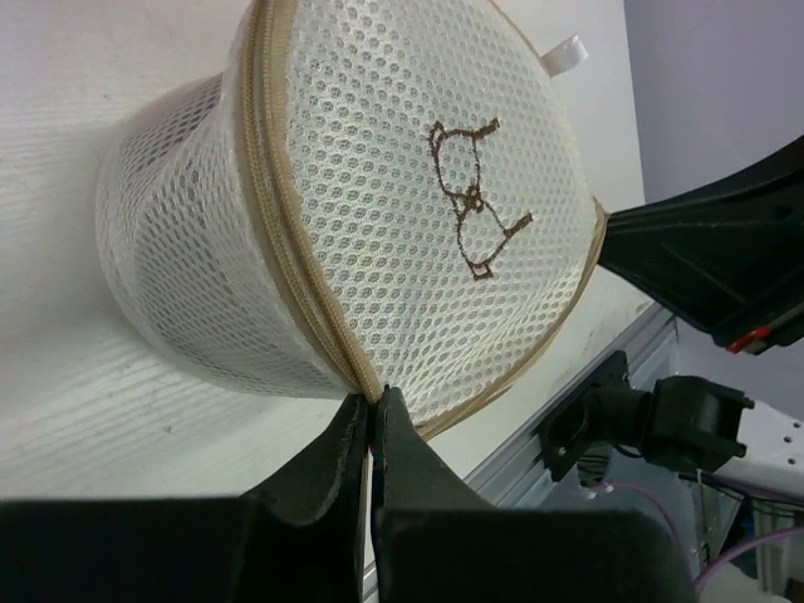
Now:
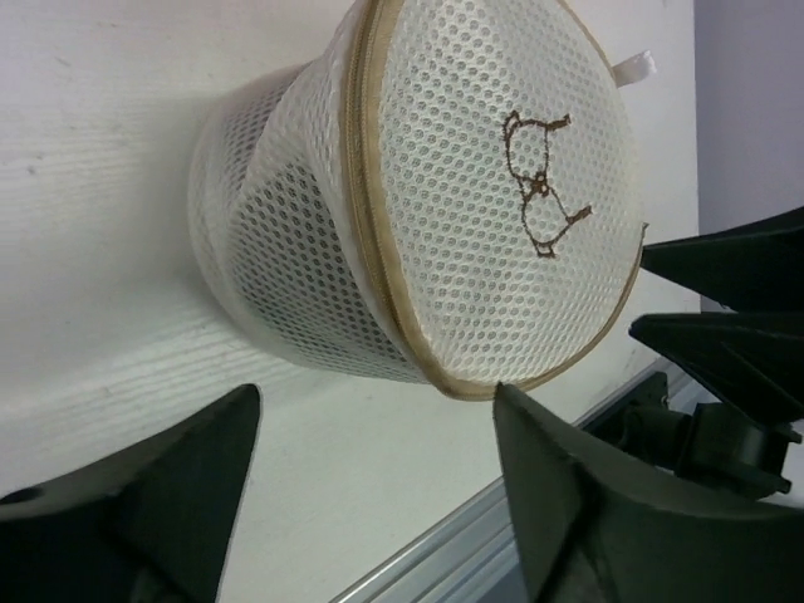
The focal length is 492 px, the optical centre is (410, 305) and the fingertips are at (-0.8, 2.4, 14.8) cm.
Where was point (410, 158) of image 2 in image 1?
[329, 188]
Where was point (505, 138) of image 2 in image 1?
[433, 153]
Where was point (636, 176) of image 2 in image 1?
[577, 172]
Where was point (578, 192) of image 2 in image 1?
[516, 201]
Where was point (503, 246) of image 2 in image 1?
[439, 276]
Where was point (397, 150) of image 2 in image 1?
[311, 181]
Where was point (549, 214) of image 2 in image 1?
[485, 230]
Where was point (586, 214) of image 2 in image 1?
[525, 222]
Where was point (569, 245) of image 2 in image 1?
[508, 260]
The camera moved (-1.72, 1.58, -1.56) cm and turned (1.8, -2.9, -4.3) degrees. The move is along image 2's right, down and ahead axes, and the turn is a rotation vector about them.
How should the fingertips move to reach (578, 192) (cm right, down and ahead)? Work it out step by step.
Match in image 1: (516, 201)
Lens distortion: small
Without the rotation = (516, 201) rotated by (-1.8, 2.9, 4.3) degrees = (549, 225)
Parallax in y = 225 − 192 = 33 px
Pixels from centre = 225 − 305 = -80 px
Depth = (focal length × move down − pixels from centre × move ahead) ÷ parallax = (492 × 1.58 − (-80) × (-1.56)) ÷ 33 = (777.36 − 124.8) ÷ 33 = 652.56 ÷ 33 = 19.8 cm
Right of the camera = (x − centre x) × depth ÷ focal length = (578 − 410) × 19.8 ÷ 492 = 6.8 cm
Down from the camera = (y − centre y) × depth ÷ focal length = (192 − 305) × 19.8 ÷ 492 = -4.5 cm
Offset = (right, down, depth) − fingertips = (6.8, -4.5, 19.8) − (-0.8, 2.4, 14.8) = (7.6, -6.9, 5.0) cm
Is that point where the fingertips would close? no
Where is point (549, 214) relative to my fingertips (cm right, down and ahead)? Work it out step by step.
Match in image 1: (485, 230)
Lens distortion: small
Without the rotation = (485, 230) rotated by (-1.8, 2.9, 4.3) degrees = (515, 252)
Parallax in y = 252 − 214 = 38 px
Pixels from centre = 252 − 305 = -53 px
Depth = (focal length × move down − pixels from centre × move ahead) ÷ parallax = (492 × 1.58 − (-53) × (-1.56)) ÷ 38 = (777.36 − 82.68) ÷ 38 = 694.68 ÷ 38 = 18.3 cm
Right of the camera = (x − centre x) × depth ÷ focal length = (549 − 410) × 18.3 ÷ 492 = 5.2 cm
Down from the camera = (y − centre y) × depth ÷ focal length = (214 − 305) × 18.3 ÷ 492 = -3.4 cm
Offset = (right, down, depth) − fingertips = (5.2, -3.4, 18.3) − (-0.8, 2.4, 14.8) = (6.0, -5.8, 3.5) cm
Is that point where the fingertips would close? no
